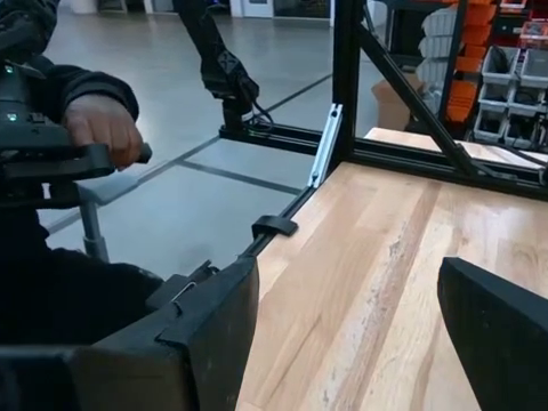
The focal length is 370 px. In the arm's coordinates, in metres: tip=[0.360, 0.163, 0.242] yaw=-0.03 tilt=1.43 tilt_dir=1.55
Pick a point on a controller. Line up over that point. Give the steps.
Controller: at (45, 166)
Spot straight below the gripper: below the image
Gap right in the image ≈ -0.263 m
Gap up in the image ≈ 0.231 m
Image right, in the arm's axes = (cos(yaw), sin(yaw)) = (cos(-0.03), sin(-0.03)) = (1.000, -0.030)
Image up, in the arm's axes = (-sin(yaw), cos(yaw)) = (0.030, 1.000)
Move = gap right × image right + gap up × image up = -0.263 × (1.000, -0.030) + 0.231 × (0.030, 1.000) = (-0.256, 0.239) m
Goal = tip + move = (0.360, 0.163) + (-0.256, 0.239) = (0.104, 0.402) m
Distance to move = √((-0.256)² + 0.239²) = 0.350 m
Lined up before the move (within 0.02 m)? 0.350 ≥ 0.02, so no
